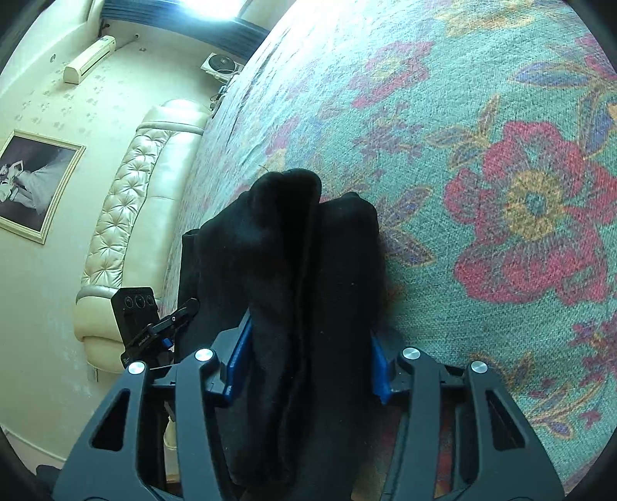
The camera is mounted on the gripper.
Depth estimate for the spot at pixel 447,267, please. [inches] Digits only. 3.2
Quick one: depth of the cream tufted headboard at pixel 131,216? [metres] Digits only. 1.192
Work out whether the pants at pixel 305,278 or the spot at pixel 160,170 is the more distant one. spot at pixel 160,170
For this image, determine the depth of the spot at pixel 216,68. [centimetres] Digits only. 198.1
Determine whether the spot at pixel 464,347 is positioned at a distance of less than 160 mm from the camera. Yes
